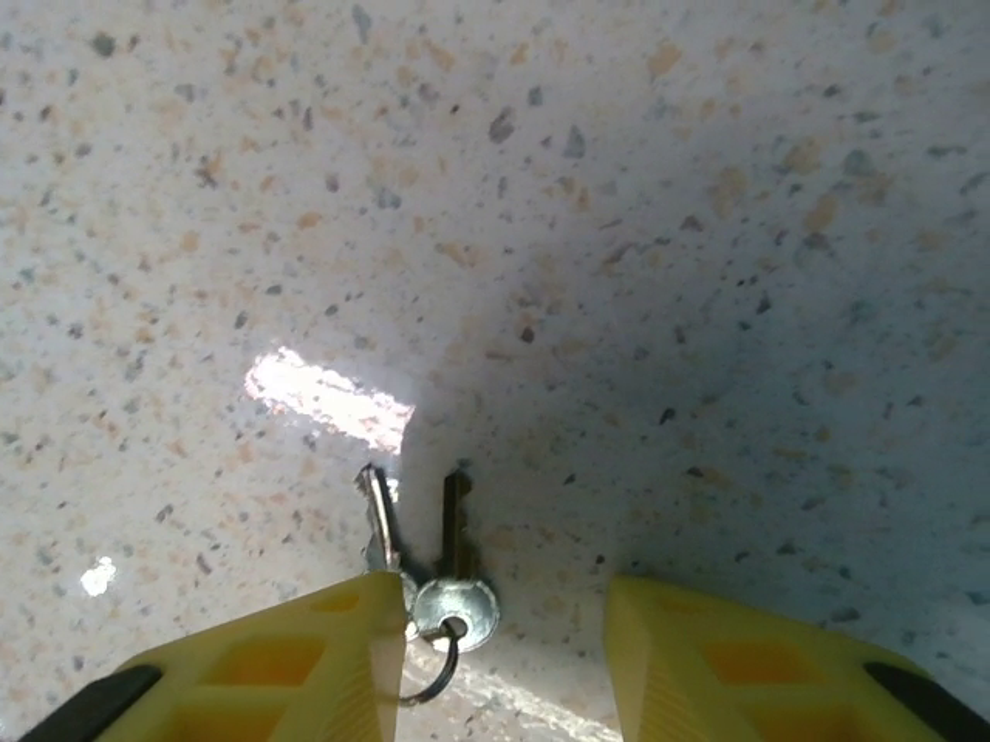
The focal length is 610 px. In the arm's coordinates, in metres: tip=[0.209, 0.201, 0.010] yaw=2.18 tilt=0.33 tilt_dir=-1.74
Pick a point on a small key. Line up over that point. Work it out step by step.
Small key: pixel (458, 595)
Where the gripper would land: (510, 592)
Error right in the image ≈ -0.008 m
Error up in the image ≈ -0.001 m
Image right, in the arm's axes = (cos(yaw), sin(yaw)) = (cos(2.18), sin(2.18)) = (-0.572, 0.820)
Image up, in the arm's axes = (-sin(yaw), cos(yaw)) = (-0.820, -0.572)
Move = error right * image right + error up * image up = -0.008 * (-0.572, 0.820) + (-0.001) * (-0.820, -0.572) = (0.005, -0.006) m
Goal = tip + move = (0.209, 0.201) + (0.005, -0.006) = (0.214, 0.195) m
Distance to move = sqrt(0.005^2 + (-0.006)^2) = 0.008 m
Already lined up (within 0.02 m)? 0.008 < 0.02, so yes
